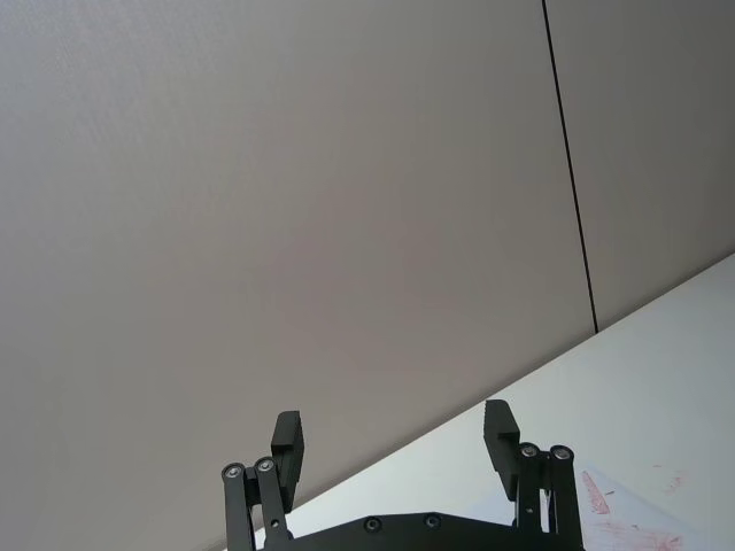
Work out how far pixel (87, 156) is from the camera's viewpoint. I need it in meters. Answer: About 0.289 meters
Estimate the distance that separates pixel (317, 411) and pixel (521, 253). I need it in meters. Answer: About 0.262 meters
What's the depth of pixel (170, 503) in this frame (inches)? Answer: About 14.2 inches
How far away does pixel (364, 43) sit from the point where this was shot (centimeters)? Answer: About 35.5 centimeters
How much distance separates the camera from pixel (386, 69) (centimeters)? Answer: About 36.7 centimeters
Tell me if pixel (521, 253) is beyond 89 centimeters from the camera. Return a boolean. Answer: False
